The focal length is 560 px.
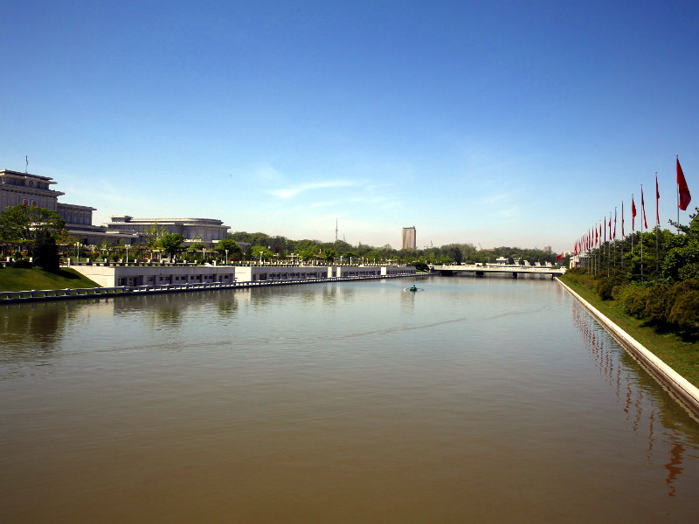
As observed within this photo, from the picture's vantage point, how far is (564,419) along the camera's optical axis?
19466mm

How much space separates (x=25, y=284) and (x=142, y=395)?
48857mm

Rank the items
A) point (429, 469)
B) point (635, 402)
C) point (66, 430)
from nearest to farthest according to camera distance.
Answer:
point (429, 469), point (66, 430), point (635, 402)

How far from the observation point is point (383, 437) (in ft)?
56.3

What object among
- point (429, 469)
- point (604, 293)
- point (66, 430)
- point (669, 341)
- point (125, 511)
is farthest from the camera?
point (604, 293)

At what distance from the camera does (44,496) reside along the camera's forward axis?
1265 cm

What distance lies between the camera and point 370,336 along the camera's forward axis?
131ft

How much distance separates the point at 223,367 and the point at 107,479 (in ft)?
46.1

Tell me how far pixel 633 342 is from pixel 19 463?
33.7 m

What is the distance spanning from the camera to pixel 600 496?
520 inches

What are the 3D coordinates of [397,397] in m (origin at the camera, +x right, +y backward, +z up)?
(1.88, -22.05, -5.39)

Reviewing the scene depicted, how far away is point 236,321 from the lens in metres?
47.0

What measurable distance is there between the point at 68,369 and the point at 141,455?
43.7 feet

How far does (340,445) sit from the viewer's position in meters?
16.4

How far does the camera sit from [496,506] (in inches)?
496

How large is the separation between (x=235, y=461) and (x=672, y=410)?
1658 cm

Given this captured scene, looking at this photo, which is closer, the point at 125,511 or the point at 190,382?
the point at 125,511

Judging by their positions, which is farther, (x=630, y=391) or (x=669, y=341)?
(x=669, y=341)

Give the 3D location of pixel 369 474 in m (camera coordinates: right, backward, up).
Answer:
(0.50, -14.27, -5.46)

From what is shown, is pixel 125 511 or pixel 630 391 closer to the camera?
pixel 125 511

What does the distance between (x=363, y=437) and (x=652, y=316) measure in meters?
25.8

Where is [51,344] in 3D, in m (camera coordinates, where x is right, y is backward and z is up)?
(-17.69, -32.80, -4.90)

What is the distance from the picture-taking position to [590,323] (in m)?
51.6
